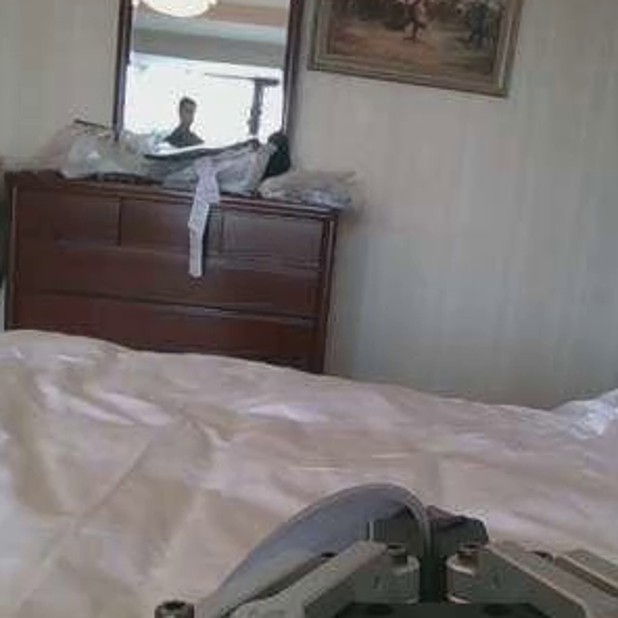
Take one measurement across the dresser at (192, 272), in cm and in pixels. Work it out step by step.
Real size ≈ 113.7 cm
Edge pixels: (12, 249), (329, 291)
Size in the image = √((329 − 12)² + (291 − 249)²) = 320 px
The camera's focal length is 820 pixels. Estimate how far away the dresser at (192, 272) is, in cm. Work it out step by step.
Depth = focal length × real size / size in the image = 820 × 113.7 / 320 = 291.4 cm
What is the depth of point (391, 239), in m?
3.415
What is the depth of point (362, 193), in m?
3.378
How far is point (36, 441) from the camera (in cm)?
99.2
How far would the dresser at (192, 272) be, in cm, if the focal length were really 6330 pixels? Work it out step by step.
Depth = focal length × real size / size in the image = 6330 × 113.7 / 320 = 2249.1 cm
